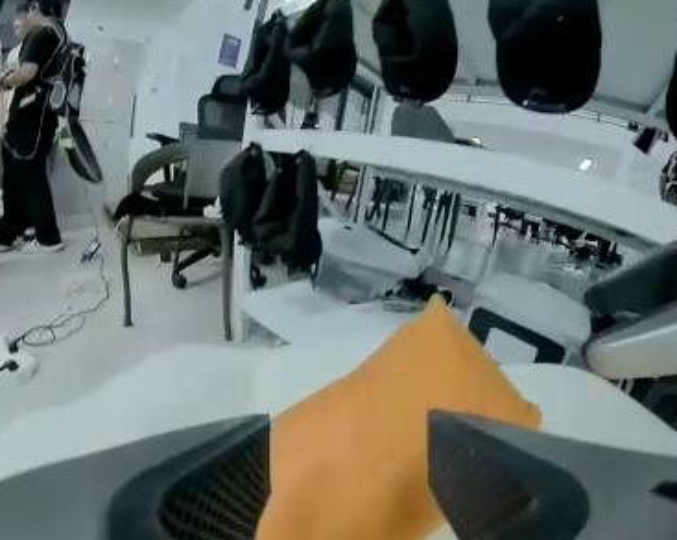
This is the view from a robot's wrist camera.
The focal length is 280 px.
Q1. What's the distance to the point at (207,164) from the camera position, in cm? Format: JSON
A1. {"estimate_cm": 110.2}

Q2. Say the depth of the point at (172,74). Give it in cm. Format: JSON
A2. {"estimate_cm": 264.2}

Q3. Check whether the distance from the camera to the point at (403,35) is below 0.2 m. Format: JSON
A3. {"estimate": false}

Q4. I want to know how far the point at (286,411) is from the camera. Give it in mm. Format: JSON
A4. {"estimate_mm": 219}

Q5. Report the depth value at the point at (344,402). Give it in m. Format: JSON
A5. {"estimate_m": 0.205}

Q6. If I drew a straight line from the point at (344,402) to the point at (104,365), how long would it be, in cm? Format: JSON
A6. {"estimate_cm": 82.9}

